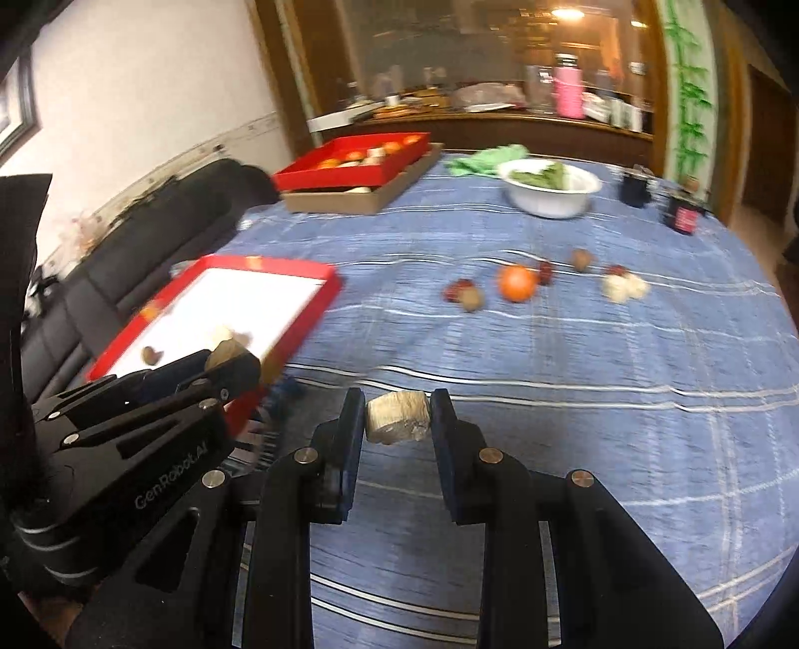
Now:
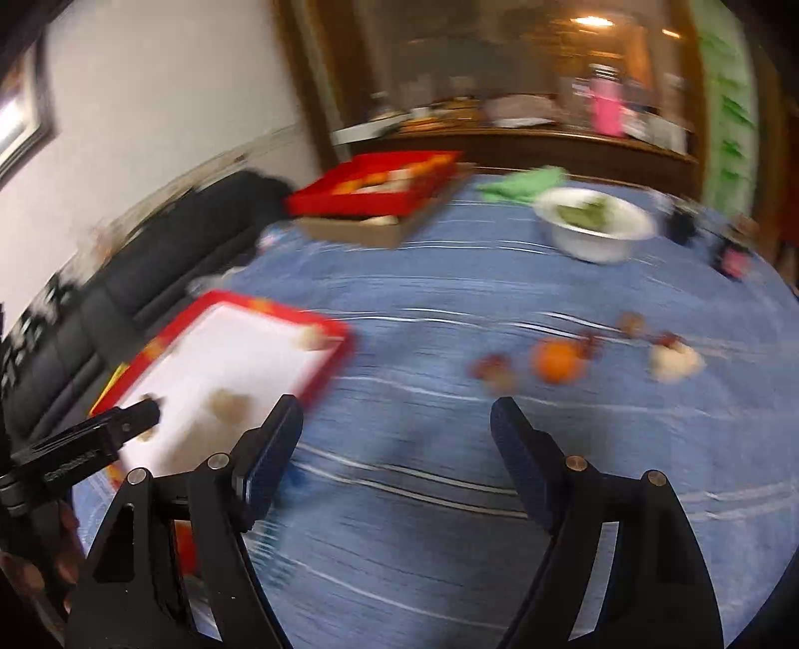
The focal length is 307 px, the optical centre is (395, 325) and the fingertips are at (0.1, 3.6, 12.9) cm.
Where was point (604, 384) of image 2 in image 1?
[562, 303]
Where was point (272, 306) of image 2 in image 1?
[264, 261]
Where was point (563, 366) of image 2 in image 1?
[524, 289]
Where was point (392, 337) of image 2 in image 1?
[371, 276]
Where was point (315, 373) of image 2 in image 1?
[306, 308]
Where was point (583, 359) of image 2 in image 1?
[542, 286]
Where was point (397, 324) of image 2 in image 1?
[376, 267]
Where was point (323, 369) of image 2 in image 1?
[312, 305]
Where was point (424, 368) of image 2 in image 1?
[400, 294]
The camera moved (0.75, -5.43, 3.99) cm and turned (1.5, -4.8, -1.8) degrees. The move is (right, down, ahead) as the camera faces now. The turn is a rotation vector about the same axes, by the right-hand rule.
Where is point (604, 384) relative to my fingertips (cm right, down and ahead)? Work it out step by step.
In image 1: (562, 303)
Lens distortion: too large to triangulate
Estimated depth ≈ 19.3 cm
Right of the camera ≈ 16.1 cm
Down from the camera ≈ 4.5 cm
Offset = (right, down, depth) - fingertips = (16.1, 4.5, 19.3) - (0.1, 3.6, 12.9) = (16.0, 0.9, 6.4) cm
Between the fingers? no
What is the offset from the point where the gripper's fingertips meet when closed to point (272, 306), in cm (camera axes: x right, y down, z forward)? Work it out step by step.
In image 1: (264, 261)
Lens distortion: too large to triangulate
Estimated depth ≈ 32.5 cm
Right of the camera ≈ -13.8 cm
Down from the camera ≈ -2.1 cm
Offset = (right, down, depth) - fingertips = (-13.8, -2.1, 32.5) - (0.1, 3.6, 12.9) = (-13.9, -5.7, 19.6) cm
Between the fingers? no
